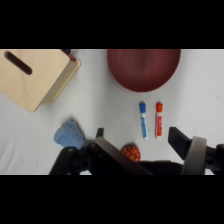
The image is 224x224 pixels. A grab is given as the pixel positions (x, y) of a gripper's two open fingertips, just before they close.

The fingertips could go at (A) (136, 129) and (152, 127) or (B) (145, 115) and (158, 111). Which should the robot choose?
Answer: A

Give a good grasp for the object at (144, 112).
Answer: [[137, 122], [150, 120]]

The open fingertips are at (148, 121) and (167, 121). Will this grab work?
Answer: Yes

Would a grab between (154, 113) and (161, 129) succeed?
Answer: No

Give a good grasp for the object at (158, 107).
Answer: [[152, 121], [164, 120]]

